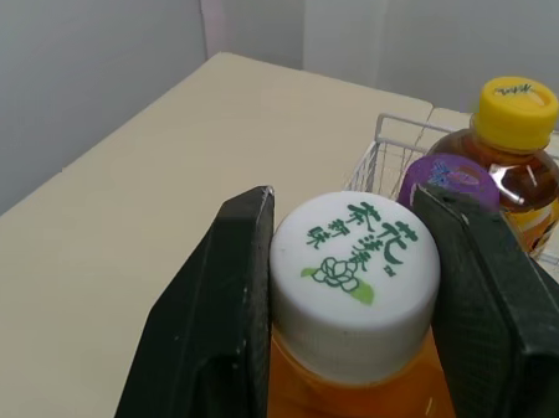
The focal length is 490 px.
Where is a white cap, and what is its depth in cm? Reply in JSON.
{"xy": [354, 257], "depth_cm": 8.2}
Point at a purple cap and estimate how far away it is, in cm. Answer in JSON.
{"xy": [451, 171], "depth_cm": 20.4}
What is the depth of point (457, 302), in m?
0.075
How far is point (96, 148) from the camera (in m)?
0.653
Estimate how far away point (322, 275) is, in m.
0.080
